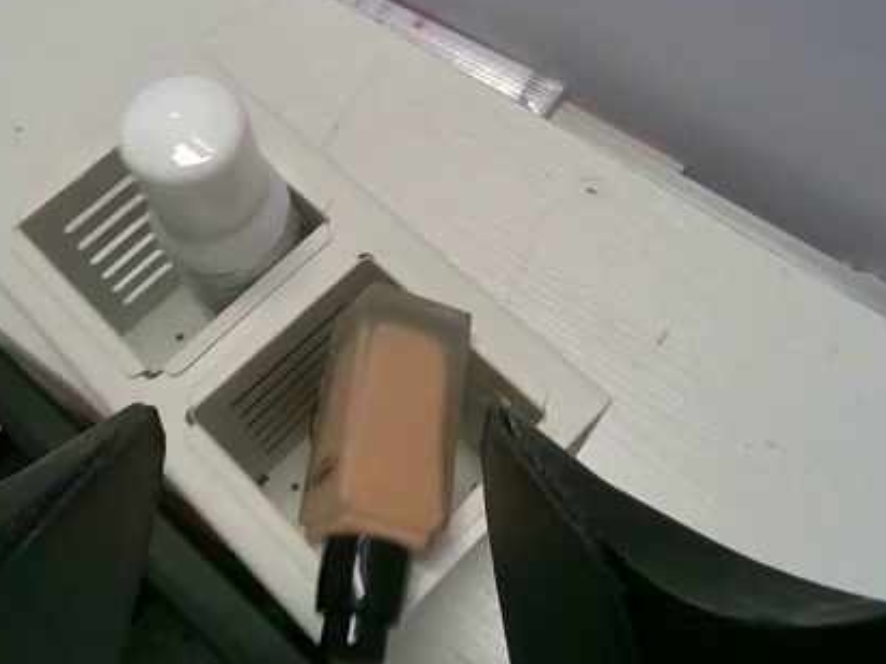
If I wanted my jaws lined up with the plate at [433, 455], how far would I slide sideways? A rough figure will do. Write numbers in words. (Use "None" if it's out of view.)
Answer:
None
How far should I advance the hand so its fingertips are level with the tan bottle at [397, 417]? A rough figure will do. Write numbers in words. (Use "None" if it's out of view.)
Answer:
four centimetres
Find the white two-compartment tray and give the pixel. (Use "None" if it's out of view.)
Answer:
[529, 367]
